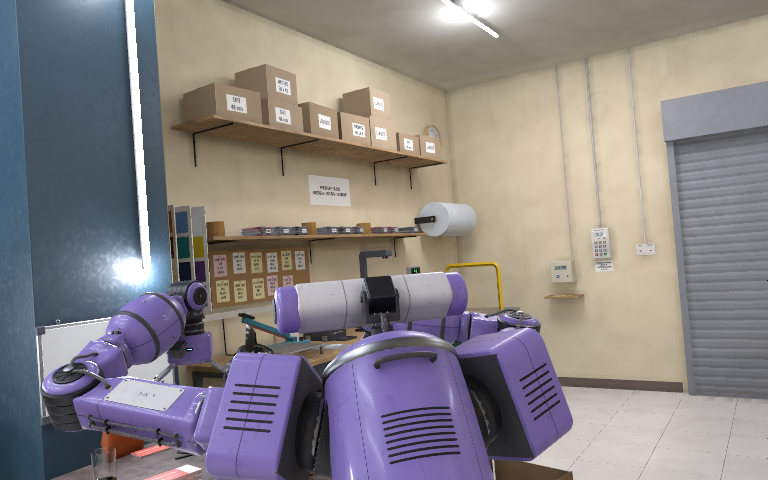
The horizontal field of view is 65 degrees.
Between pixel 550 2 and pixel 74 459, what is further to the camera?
pixel 550 2

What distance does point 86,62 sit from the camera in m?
2.350

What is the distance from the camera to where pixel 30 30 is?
2179 millimetres

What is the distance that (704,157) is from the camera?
5055 mm

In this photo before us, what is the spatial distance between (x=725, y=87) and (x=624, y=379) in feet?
8.714

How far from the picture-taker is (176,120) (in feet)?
11.311

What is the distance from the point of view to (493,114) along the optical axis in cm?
609.7

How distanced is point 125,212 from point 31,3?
2.707 ft

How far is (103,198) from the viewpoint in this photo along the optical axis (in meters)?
2.365

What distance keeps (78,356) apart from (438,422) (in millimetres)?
652

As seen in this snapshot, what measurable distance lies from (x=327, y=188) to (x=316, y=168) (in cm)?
18.4

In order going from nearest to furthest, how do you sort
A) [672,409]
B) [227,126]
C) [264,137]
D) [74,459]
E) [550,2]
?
[74,459]
[227,126]
[264,137]
[550,2]
[672,409]

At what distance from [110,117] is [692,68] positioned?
15.412 feet

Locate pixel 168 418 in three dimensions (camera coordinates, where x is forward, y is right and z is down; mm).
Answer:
(927, -333, 276)

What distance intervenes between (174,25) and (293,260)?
165.3cm

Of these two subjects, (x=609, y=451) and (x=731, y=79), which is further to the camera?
(x=731, y=79)

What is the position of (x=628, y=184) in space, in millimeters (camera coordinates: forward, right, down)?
(5407, 2201, -500)

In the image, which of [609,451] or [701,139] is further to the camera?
[701,139]

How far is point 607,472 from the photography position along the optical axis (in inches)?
139.51

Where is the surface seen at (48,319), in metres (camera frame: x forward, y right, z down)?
(2.151, -1.201, 0.285)

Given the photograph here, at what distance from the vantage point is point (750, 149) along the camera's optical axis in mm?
4874

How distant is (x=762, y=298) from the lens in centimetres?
481.9

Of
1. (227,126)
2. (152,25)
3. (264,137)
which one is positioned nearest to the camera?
(152,25)
